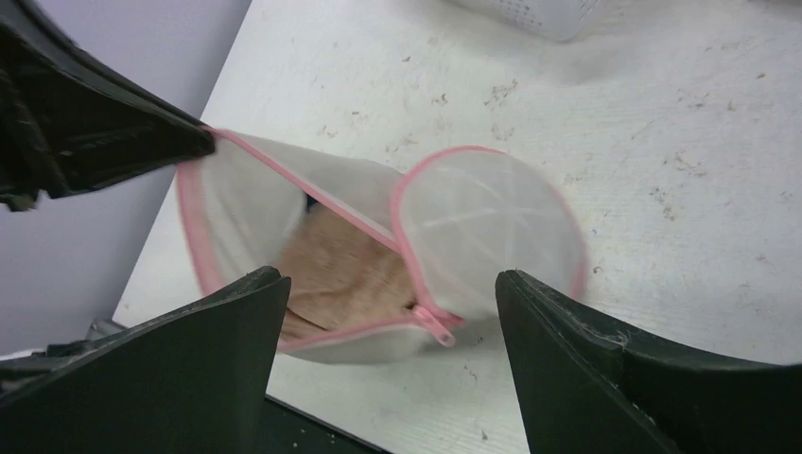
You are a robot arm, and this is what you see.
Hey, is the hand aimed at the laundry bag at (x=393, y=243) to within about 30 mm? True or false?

false

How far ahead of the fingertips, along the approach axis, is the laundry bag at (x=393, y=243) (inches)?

around 2.7 in

